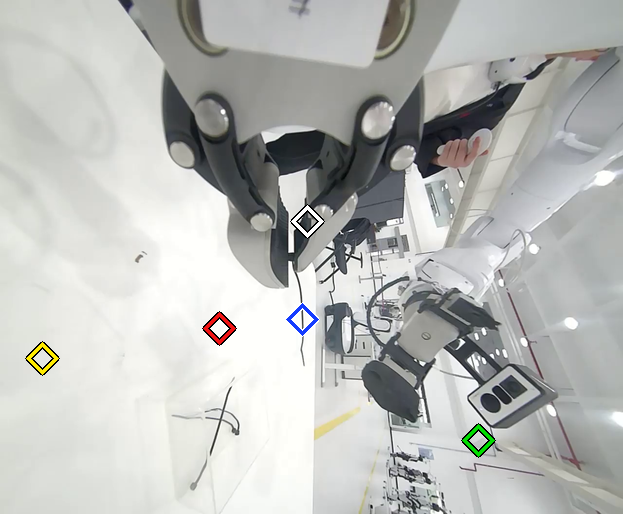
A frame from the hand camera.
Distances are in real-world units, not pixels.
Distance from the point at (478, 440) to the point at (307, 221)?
715.5 cm

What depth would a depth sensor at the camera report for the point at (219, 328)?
25.2 cm

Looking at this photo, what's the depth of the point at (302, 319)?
49.5 cm

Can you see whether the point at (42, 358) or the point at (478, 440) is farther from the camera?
the point at (478, 440)

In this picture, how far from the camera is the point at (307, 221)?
9.6 cm

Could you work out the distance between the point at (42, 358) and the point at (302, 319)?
41.1 cm

